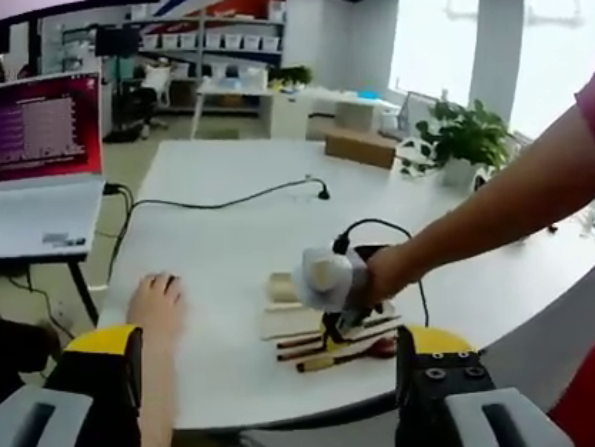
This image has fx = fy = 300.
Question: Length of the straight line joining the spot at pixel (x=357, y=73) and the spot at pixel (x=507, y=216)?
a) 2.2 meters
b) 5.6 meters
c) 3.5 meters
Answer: b) 5.6 meters

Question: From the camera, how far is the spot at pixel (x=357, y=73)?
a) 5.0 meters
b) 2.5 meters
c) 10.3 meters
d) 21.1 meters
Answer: a) 5.0 meters

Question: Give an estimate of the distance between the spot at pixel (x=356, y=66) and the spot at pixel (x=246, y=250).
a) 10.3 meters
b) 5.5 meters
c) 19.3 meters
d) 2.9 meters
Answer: b) 5.5 meters

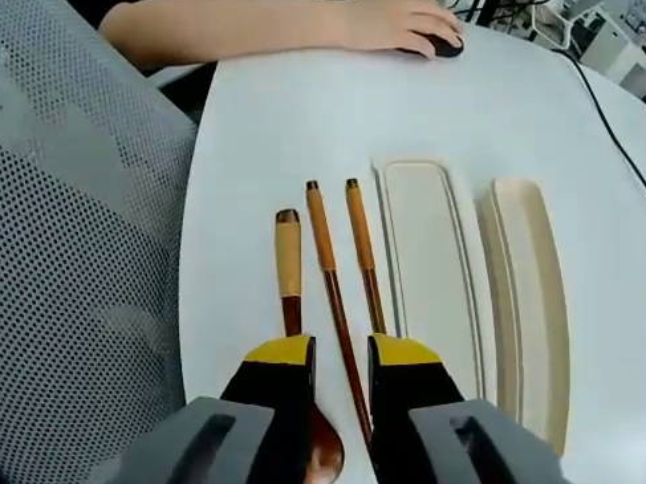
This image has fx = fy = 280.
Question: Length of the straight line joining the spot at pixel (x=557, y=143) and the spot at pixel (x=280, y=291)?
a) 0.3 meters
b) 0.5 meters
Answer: a) 0.3 meters

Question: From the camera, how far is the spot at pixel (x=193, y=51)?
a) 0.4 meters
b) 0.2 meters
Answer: b) 0.2 meters

